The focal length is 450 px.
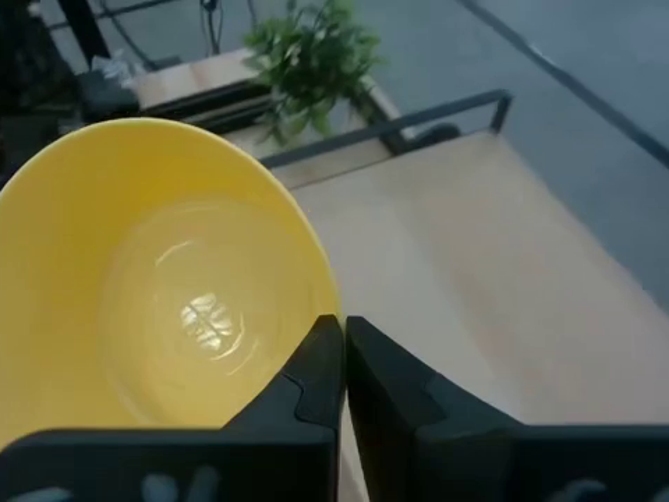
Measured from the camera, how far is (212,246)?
0.520 feet

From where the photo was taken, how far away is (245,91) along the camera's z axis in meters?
0.599

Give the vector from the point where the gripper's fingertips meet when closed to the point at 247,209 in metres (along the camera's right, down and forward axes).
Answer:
(-0.031, -0.033, 0.040)

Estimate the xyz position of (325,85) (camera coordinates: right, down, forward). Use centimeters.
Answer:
(-1.1, -17.4, 48.0)

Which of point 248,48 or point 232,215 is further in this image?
point 248,48

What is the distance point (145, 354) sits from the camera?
0.159m

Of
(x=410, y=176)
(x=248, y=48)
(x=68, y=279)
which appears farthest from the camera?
(x=248, y=48)

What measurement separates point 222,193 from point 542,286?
20.9cm

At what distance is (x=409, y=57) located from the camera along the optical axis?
2.117 metres

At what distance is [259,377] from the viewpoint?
15.1 centimetres

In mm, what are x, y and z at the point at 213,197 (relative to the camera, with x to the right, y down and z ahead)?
(-41, -18, 150)

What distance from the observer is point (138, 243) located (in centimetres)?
16.1

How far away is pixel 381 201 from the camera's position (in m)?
0.314

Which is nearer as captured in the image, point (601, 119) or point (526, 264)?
point (526, 264)

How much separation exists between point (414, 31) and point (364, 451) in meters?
2.448

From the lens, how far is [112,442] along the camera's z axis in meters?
0.034

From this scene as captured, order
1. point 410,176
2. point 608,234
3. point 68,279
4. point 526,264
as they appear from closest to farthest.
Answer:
point 68,279
point 526,264
point 410,176
point 608,234

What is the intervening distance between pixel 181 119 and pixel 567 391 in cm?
52.5

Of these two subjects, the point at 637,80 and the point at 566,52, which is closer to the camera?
the point at 637,80

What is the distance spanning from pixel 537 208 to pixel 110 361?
0.889 ft

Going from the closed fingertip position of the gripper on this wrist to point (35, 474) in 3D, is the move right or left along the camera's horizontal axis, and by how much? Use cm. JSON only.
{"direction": "left", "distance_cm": 2.6}

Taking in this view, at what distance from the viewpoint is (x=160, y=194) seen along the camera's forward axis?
0.492 feet

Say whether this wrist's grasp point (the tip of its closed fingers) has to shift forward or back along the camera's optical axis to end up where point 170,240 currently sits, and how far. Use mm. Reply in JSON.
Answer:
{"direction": "forward", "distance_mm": 51}

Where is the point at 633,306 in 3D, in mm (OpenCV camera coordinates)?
(168, 31, 269)

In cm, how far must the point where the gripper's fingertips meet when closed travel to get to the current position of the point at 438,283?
17.9

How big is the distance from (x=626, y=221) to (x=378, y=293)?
1578 mm

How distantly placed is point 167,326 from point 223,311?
22mm
